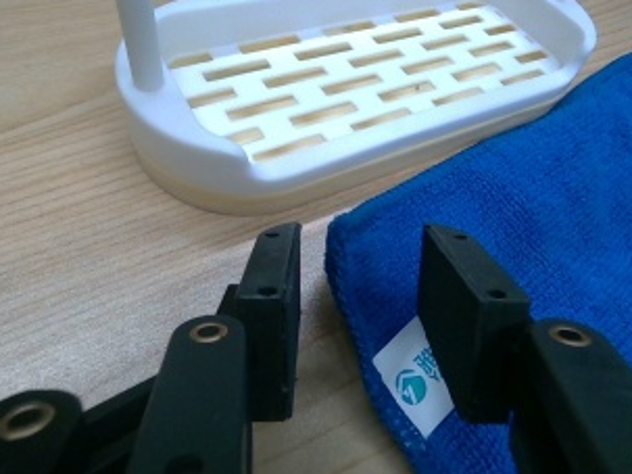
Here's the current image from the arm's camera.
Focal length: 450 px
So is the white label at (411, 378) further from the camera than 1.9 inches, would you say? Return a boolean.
true
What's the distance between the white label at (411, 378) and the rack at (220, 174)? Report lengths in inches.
From the white label at (411, 378) to the rack at (220, 174) it is 2.6 inches.
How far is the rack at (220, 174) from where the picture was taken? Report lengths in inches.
In camera coordinates, the rack at (220, 174) has a depth of 4.4 inches.
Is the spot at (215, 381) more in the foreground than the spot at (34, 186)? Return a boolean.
true
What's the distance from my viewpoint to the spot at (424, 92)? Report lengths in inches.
The spot at (424, 92) appears at a camera distance of 5.8 inches.
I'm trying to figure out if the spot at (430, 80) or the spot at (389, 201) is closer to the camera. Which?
Looking at the spot at (430, 80) and the spot at (389, 201), what sits nearer the lens is the spot at (389, 201).
